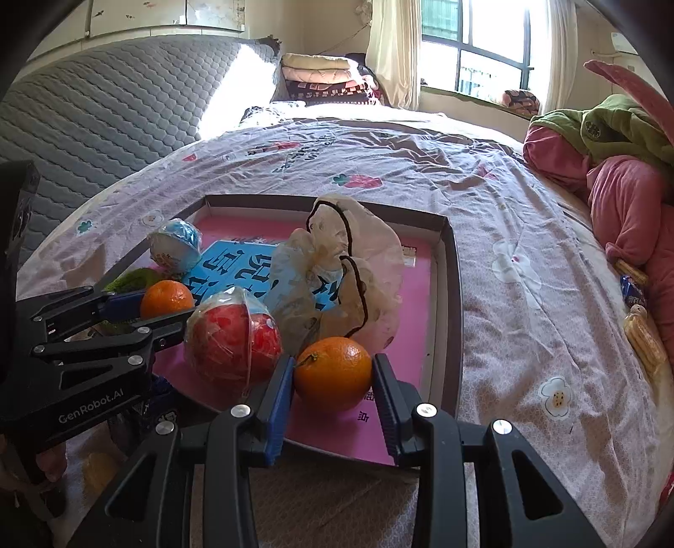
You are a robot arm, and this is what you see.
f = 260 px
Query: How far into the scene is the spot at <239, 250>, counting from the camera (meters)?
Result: Roughly 0.246 meters
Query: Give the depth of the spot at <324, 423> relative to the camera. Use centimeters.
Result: Roughly 12.3 centimeters
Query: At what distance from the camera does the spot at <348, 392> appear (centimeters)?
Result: Roughly 10.2 centimeters
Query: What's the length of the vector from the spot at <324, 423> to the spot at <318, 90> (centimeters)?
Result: Roughly 192.8 centimeters
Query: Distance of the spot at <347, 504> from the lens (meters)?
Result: Roughly 0.096 meters
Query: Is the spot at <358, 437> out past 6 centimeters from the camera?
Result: Yep
